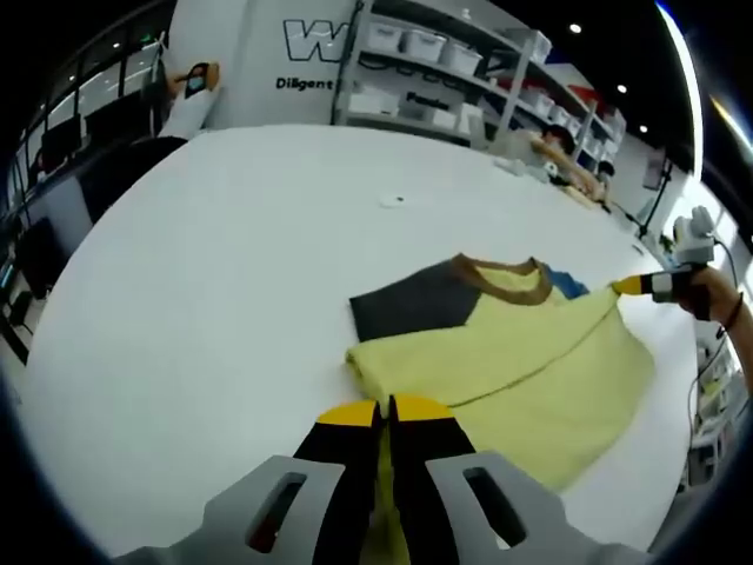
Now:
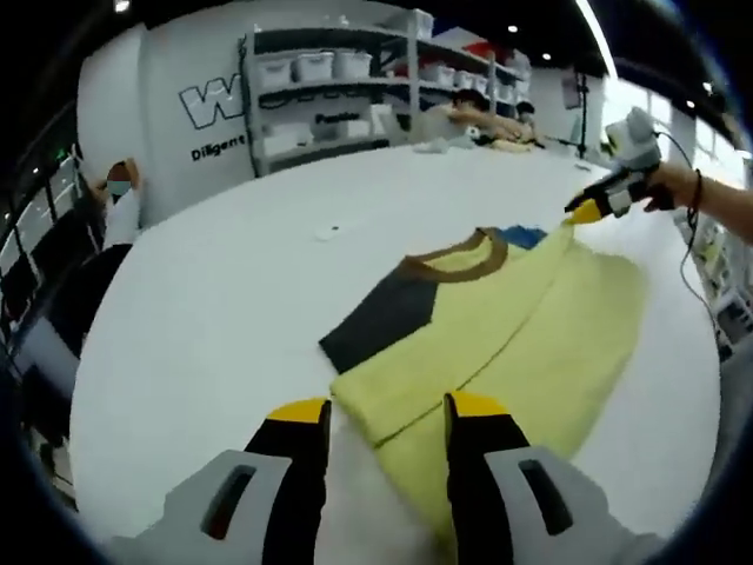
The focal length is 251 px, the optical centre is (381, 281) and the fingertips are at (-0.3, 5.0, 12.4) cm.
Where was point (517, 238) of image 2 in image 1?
[562, 284]
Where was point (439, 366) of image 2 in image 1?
[458, 372]
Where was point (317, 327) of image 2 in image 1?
[352, 285]
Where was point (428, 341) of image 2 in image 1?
[457, 343]
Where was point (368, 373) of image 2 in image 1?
[390, 350]
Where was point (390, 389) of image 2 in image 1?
[406, 373]
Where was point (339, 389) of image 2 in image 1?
[358, 355]
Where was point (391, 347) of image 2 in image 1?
[420, 334]
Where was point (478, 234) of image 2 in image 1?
[530, 264]
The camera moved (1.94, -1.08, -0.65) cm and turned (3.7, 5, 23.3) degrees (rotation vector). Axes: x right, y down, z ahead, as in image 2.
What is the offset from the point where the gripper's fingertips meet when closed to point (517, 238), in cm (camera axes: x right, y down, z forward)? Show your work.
Same point in image 1: (562, 284)
Lens distortion: too large to triangulate
Estimated depth ≈ 28.5 cm
Right of the camera ≈ 17.4 cm
Down from the camera ≈ -5.5 cm
Offset = (right, down, depth) - fingertips = (17.4, -5.5, 28.5) - (-0.3, 5.0, 12.4) = (17.7, -10.5, 16.1) cm
Would closing now pinch that exact spot? no
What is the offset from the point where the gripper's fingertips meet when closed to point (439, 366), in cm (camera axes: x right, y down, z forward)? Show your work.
Same point in image 1: (458, 372)
Lens distortion: too large to triangulate
Estimated depth ≈ 15.4 cm
Right of the camera ≈ 3.8 cm
Down from the camera ≈ 5.6 cm
Offset = (right, down, depth) - fingertips = (3.8, 5.6, 15.4) - (-0.3, 5.0, 12.4) = (4.1, 0.6, 3.0) cm
Would closing now pinch that exact spot? no
